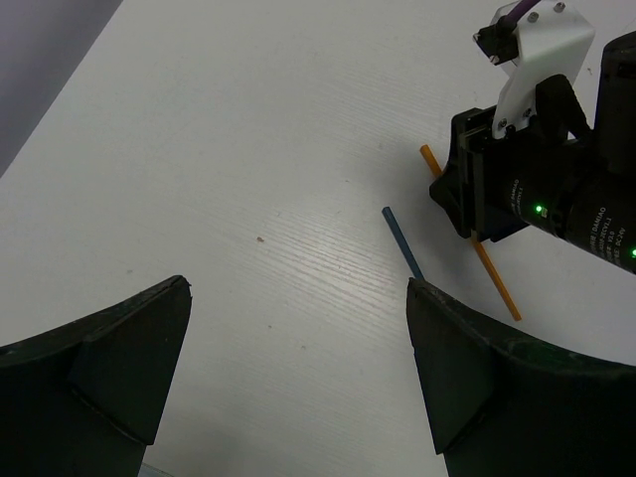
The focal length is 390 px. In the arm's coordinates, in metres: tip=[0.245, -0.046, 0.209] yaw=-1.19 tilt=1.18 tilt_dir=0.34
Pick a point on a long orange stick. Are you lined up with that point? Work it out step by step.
Long orange stick: pixel (427, 153)
Going straight down, the gripper lands at: (285, 327)
Offset right in the image ≈ 0.138 m
Offset up in the image ≈ 0.170 m
Image right, in the arm's axes = (cos(yaw), sin(yaw)) = (cos(-1.19), sin(-1.19)) = (0.372, -0.928)
Image up, in the arm's axes = (-sin(yaw), cos(yaw)) = (0.928, 0.372)
Move = offset right · image right + offset up · image up = 0.138 · (0.372, -0.928) + 0.170 · (0.928, 0.372) = (0.209, -0.065) m
Goal = tip + move = (0.245, -0.046) + (0.209, -0.065) = (0.454, -0.111) m
Length of the move = √(0.209² + (-0.065)²) = 0.219 m
Lined up (within 0.02 m)? 0.219 ≥ 0.02, so no
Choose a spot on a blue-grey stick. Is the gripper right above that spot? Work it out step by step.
Blue-grey stick: pixel (388, 213)
Going straight down, the gripper lands at: (285, 327)
Offset right in the image ≈ 0.095 m
Offset up in the image ≈ 0.106 m
Image right, in the arm's axes = (cos(yaw), sin(yaw)) = (cos(-1.19), sin(-1.19)) = (0.372, -0.928)
Image up, in the arm's axes = (-sin(yaw), cos(yaw)) = (0.928, 0.372)
Move = offset right · image right + offset up · image up = 0.095 · (0.372, -0.928) + 0.106 · (0.928, 0.372) = (0.134, -0.049) m
Goal = tip + move = (0.245, -0.046) + (0.134, -0.049) = (0.379, -0.095) m
Length of the move = √(0.134² + (-0.049)²) = 0.143 m
Lined up (within 0.02 m)? 0.143 ≥ 0.02, so no
